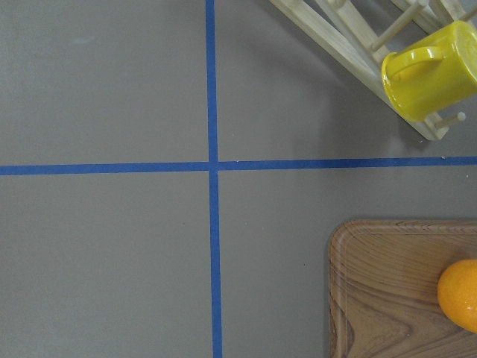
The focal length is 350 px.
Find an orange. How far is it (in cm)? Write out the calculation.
Position in the image: (462, 294)
Edges: (456, 262), (456, 324)
Size in pixels = 324 − 262 = 62 px
True size ≈ 6.0 cm
Depth = focal length × true size ÷ size in pixels = 350 × 6.0 ÷ 62 = 33.9 cm
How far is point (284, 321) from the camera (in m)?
0.374
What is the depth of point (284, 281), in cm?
37.7
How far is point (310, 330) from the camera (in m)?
0.375
